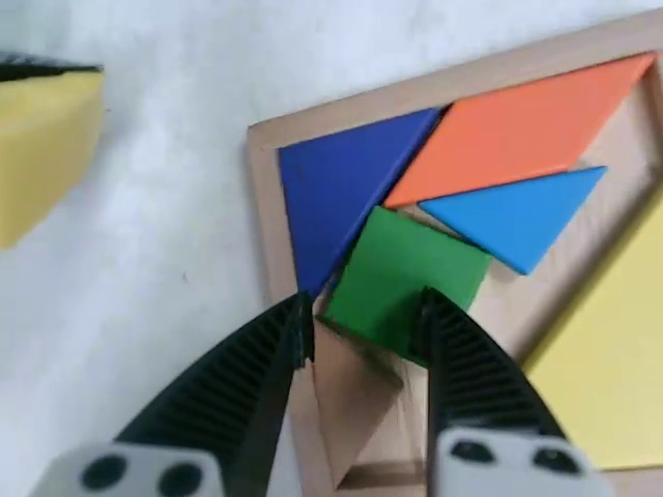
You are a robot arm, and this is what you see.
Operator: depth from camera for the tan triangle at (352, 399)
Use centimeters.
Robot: 15.0 centimeters
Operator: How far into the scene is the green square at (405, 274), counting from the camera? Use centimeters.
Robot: 14.4 centimeters
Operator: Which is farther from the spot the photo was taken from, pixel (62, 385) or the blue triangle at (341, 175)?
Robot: Pixel (62, 385)
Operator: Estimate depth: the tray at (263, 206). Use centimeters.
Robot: 15.8 centimeters
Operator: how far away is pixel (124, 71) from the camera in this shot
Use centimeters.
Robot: 17.7 centimeters
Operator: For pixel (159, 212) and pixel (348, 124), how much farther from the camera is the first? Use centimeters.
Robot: 2.3 centimeters
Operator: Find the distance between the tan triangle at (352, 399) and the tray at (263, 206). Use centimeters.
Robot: 7.0 centimeters
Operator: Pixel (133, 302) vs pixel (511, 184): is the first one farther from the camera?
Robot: Yes
